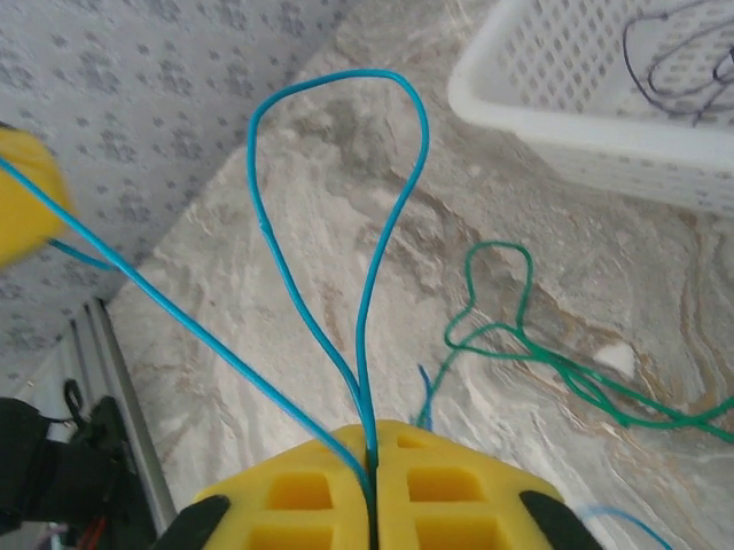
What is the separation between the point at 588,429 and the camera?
0.23 m

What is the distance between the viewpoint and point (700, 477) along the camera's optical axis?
7.79 inches

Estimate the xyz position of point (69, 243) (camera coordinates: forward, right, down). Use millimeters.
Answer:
(589, -397, -43)

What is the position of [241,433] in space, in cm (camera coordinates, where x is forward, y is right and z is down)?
(35.9, -10.2, 12.8)

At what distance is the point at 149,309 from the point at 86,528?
0.23m

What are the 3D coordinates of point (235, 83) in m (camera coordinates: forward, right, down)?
(0.627, -0.187, -0.271)

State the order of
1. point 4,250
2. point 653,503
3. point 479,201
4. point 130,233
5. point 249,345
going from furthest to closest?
point 130,233 → point 249,345 → point 479,201 → point 653,503 → point 4,250

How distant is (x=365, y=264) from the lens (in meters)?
0.37

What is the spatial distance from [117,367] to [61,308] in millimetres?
194

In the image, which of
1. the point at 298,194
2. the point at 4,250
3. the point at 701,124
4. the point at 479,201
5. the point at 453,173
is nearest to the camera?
the point at 4,250

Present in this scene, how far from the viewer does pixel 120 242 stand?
630 millimetres

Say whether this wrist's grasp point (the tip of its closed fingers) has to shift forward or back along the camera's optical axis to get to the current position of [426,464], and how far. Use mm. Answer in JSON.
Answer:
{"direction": "back", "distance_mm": 21}

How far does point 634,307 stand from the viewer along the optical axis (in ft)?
0.80

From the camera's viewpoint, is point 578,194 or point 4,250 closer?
point 4,250

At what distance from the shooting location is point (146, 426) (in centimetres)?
43.0

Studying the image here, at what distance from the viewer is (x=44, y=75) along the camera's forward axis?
0.50m

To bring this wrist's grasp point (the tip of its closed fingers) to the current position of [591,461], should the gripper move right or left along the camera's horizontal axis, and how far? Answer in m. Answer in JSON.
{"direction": "right", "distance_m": 0.111}

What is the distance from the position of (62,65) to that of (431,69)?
42.0cm

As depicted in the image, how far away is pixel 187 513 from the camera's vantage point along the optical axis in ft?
0.20

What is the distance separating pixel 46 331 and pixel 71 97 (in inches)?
12.66

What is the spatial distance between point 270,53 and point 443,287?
0.49m

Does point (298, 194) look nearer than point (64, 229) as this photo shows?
No

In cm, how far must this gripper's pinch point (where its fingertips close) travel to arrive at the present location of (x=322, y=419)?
24.2

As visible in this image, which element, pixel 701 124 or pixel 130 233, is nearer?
pixel 701 124

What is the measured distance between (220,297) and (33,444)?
0.632 feet

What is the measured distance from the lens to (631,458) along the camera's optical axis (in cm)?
21.5

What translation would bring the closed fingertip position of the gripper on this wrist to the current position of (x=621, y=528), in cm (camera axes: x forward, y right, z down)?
(11.1, 11.5, 8.2)
